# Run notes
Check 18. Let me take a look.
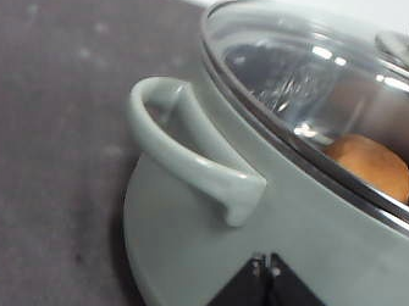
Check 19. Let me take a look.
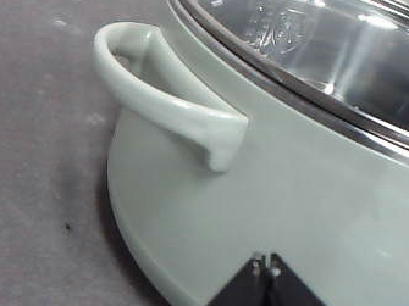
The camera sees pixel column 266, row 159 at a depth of 0.19m.
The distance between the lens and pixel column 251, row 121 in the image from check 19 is 0.19m.
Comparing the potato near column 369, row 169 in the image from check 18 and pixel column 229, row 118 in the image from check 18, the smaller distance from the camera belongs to pixel column 229, row 118 in the image from check 18.
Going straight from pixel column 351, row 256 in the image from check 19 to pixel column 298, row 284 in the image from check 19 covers 0.09m.
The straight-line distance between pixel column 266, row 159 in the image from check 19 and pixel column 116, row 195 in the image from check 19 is 0.10m.
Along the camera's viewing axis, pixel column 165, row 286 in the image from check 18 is 0.26m out.
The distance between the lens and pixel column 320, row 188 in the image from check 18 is 0.19m.
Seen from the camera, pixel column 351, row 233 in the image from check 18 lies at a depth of 0.19m.
